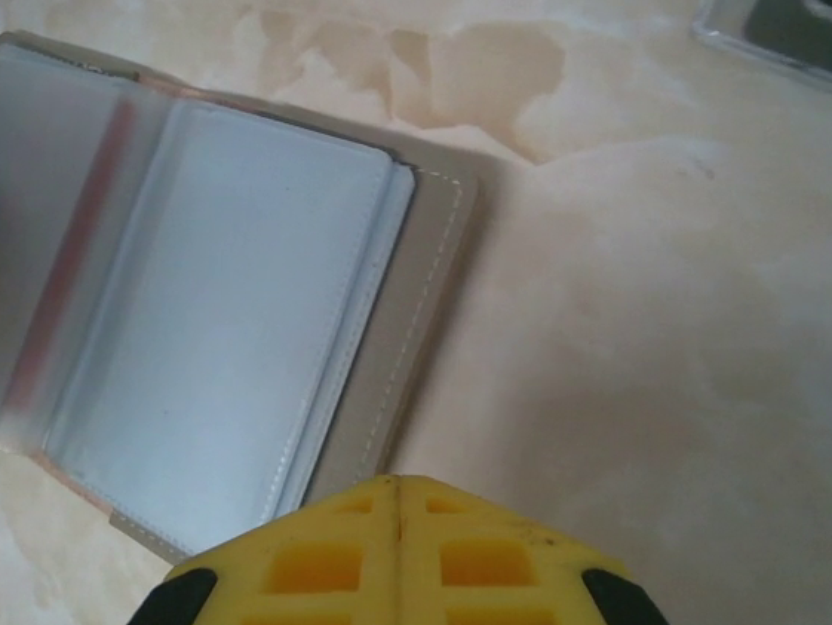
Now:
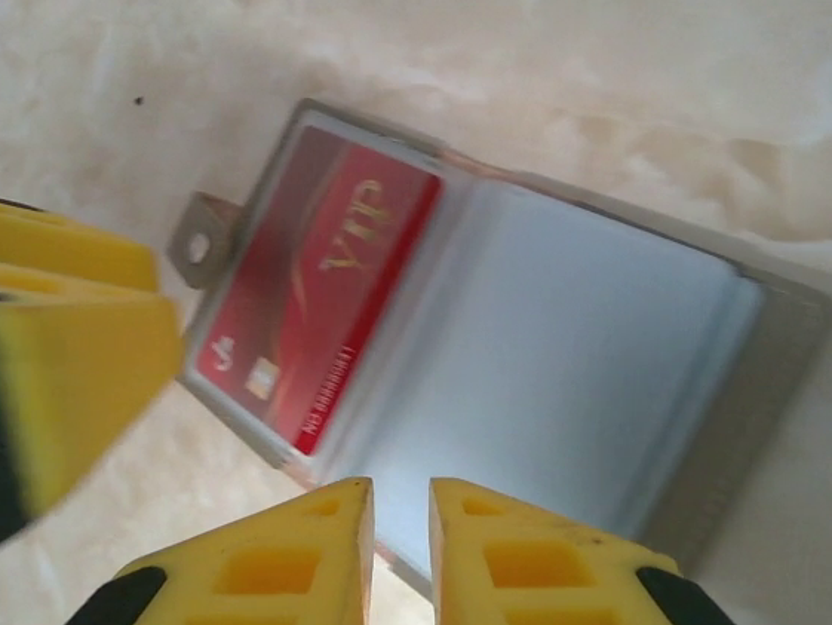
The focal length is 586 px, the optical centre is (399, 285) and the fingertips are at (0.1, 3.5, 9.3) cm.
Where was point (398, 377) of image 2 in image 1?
[104, 319]
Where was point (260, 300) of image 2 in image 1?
out of view
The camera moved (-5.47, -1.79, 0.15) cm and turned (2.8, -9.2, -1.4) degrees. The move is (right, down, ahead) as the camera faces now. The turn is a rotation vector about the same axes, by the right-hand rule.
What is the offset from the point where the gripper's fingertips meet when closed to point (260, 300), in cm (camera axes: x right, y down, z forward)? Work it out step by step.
In image 1: out of view, so can't triangulate
Depth ≈ 18.0 cm
Right of the camera = (x - centre x) · depth / focal length = (260 - 399) · 18.0 / 586 = -4.3 cm
Down from the camera = (y - centre y) · depth / focal length = (300 - 285) · 18.0 / 586 = 0.5 cm
From the fingertips = (right, down, depth) - fingertips = (-4.3, 0.5, 18.0) - (0.1, 3.5, 9.3) = (-4.4, -3.0, 8.7) cm
Would closing now pinch that exact spot? no
